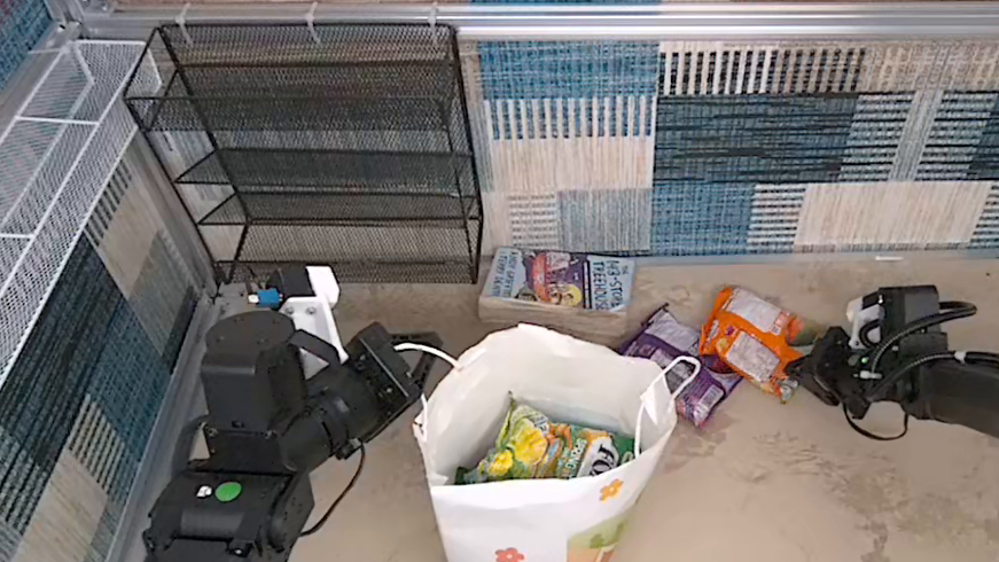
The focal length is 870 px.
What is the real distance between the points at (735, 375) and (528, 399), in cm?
30.6
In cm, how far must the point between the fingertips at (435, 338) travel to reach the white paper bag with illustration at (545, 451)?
16.6
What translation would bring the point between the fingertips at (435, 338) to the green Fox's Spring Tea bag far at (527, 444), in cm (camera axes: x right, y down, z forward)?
7.4, 10.2, 8.3
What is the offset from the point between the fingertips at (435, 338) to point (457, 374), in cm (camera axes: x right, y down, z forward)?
1.5, 3.2, 2.6
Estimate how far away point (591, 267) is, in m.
1.204
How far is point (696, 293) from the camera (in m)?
1.211
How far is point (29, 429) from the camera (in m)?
0.872
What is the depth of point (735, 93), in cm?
108.9
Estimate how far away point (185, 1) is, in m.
0.956
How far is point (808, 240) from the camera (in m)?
1.277
